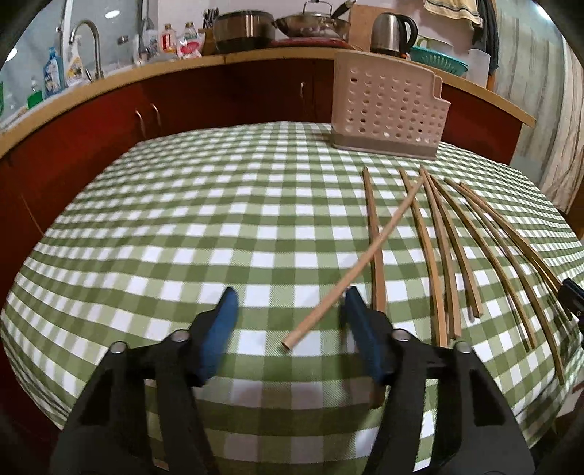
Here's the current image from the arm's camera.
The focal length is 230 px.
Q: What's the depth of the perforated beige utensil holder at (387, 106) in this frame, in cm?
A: 25.1 centimetres.
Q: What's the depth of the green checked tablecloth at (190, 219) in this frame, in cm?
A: 18.2 centimetres.
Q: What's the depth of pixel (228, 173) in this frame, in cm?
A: 24.7 centimetres.
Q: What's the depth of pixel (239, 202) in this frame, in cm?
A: 20.0 centimetres.
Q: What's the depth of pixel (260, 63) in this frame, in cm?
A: 61.5 centimetres.
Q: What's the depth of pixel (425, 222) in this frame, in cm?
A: 18.6 centimetres.
